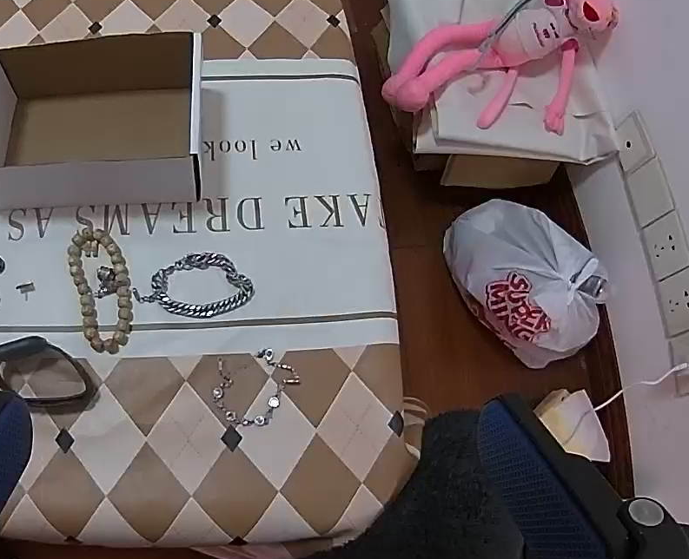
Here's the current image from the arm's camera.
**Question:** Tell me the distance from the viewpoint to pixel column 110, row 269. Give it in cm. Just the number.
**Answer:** 37.2

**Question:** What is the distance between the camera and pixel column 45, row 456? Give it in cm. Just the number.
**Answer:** 32.7

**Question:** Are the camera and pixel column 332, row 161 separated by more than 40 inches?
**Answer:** No.

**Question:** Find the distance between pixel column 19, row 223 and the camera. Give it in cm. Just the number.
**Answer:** 37.4

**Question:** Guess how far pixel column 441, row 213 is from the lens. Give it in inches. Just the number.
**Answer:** 38.9

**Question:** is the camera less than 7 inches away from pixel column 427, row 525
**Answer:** No.

